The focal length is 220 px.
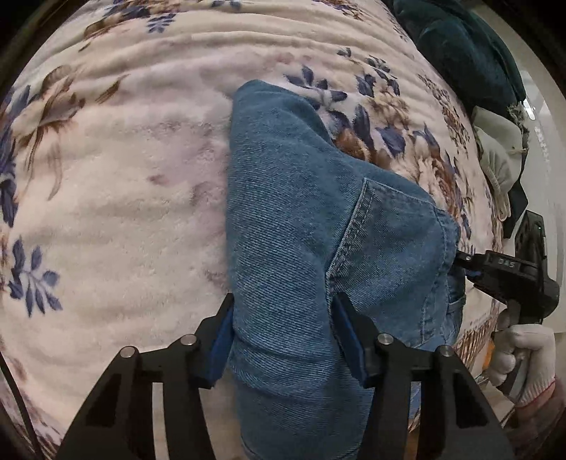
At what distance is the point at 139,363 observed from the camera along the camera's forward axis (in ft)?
0.20

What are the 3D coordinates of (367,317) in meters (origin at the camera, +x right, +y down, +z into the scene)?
(0.038, 0.035, 0.089)

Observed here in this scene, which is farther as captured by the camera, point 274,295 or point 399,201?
point 399,201

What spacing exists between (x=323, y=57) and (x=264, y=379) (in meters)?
0.30

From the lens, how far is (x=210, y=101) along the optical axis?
0.430 feet

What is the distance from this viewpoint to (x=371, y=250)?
0.13 meters

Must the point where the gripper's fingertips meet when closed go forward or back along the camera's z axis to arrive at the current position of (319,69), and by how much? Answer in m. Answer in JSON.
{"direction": "forward", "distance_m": 0.046}

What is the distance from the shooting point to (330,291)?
11.5 cm

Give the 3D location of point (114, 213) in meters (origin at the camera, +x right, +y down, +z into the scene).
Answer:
(-0.106, -0.017, 0.104)

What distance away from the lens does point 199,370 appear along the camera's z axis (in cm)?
6.3

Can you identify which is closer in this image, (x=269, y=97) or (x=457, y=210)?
(x=269, y=97)

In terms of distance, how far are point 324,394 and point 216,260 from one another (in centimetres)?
10.1

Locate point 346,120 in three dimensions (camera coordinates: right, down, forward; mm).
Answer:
(62, -118, 185)

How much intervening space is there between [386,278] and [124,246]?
0.17m

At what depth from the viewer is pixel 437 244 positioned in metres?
0.15

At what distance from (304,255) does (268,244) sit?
18mm

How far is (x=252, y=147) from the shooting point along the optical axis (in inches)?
4.37

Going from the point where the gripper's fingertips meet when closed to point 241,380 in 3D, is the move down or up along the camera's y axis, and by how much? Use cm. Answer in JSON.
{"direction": "down", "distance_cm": 3.7}

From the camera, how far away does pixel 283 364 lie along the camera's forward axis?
8.8cm

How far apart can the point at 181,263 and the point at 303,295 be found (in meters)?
0.08

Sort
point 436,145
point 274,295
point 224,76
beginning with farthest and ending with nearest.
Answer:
point 436,145
point 224,76
point 274,295

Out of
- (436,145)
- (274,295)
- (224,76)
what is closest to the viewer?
(274,295)

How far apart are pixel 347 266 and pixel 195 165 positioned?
115 millimetres

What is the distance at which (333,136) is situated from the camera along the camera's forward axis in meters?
0.18

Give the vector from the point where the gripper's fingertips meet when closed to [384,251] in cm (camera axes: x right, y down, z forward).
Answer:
(6.7, -2.8, 0.3)

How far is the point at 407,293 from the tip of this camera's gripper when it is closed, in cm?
9.3

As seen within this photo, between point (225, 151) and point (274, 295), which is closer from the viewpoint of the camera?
point (274, 295)
